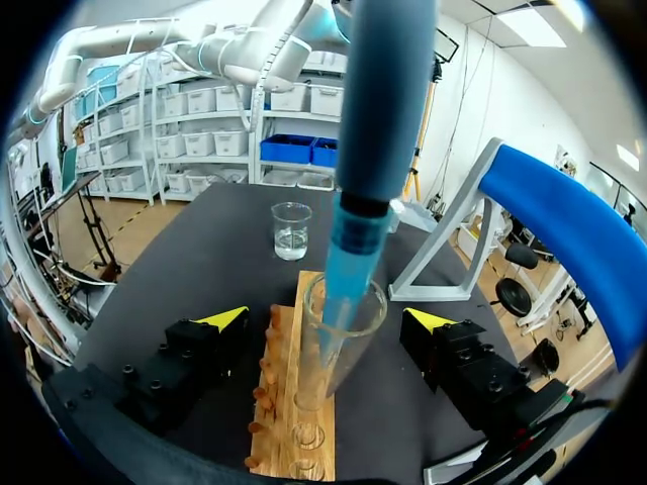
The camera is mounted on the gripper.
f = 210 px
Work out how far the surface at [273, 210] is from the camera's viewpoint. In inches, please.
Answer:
roughly 13.3 inches
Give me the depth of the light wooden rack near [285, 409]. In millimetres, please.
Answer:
roughly 109 millimetres
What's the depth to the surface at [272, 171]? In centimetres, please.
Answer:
roughly 204.7 centimetres
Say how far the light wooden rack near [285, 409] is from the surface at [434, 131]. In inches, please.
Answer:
roughly 100.3 inches
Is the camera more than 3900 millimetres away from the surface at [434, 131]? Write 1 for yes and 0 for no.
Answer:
0
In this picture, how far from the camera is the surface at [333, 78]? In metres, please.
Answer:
roughly 1.586 metres
